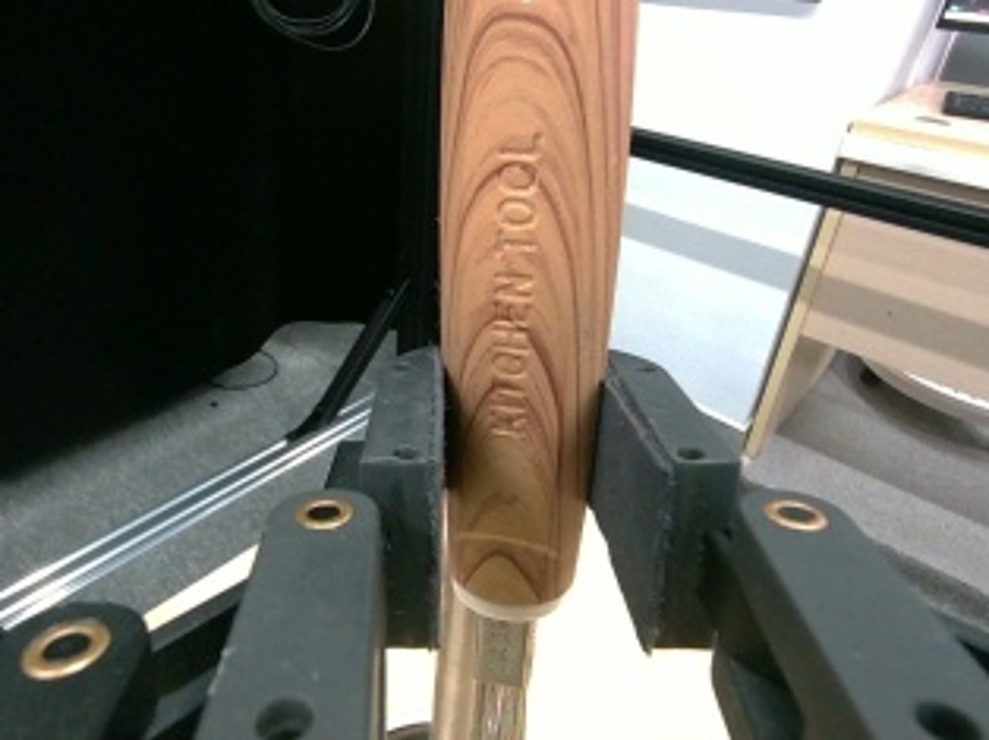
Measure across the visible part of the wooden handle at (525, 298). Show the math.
Physical size ≈ 2.3 cm
Opposite edges: (442, 294), (608, 303)
Size in the image = √((608 - 442)² + (303 - 294)²) = 166 px
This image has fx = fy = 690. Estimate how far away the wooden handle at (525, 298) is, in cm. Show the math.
Distance from the camera = focal length × physical size / size in the image = 690 × 2.3 / 166 = 9.6 cm
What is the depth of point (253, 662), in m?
0.05
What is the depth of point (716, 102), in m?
1.27
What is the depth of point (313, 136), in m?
1.49
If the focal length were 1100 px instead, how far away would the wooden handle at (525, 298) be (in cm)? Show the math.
Distance from the camera = focal length × physical size / size in the image = 1100 × 2.3 / 166 = 15.2 cm
